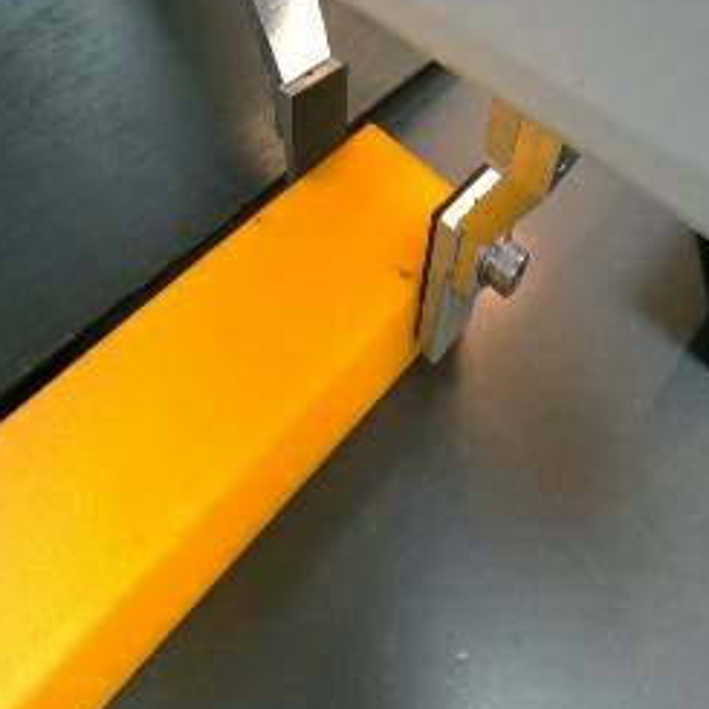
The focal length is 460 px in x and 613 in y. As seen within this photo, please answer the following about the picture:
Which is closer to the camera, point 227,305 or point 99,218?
point 227,305

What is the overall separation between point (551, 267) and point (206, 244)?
0.411ft

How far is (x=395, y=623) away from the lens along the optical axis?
0.112 metres

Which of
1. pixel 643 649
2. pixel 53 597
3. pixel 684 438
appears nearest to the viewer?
pixel 53 597

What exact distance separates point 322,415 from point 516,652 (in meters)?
0.063

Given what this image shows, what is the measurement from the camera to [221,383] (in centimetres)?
10.5

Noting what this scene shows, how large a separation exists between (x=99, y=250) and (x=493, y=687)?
0.152 meters

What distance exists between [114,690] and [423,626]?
74 mm

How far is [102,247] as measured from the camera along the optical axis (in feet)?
0.491

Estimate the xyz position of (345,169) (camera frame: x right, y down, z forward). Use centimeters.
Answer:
(-0.3, -4.1, 13.4)

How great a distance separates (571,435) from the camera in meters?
0.134

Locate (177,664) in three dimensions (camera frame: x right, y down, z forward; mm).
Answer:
(-43, 57, 109)

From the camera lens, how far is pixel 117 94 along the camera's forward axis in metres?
0.151

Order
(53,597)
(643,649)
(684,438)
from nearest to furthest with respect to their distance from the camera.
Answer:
(53,597), (643,649), (684,438)

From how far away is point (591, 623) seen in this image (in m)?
0.111

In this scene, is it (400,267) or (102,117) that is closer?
(400,267)

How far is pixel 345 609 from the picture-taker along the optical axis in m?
0.114

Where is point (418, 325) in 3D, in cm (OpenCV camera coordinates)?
(1.8, -0.6, 12.7)

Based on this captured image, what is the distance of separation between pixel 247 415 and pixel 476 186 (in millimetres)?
67

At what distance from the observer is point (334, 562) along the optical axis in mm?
119

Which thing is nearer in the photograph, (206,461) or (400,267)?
(206,461)

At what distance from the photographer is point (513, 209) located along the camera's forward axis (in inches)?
3.90

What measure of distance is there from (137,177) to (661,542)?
7.08 inches
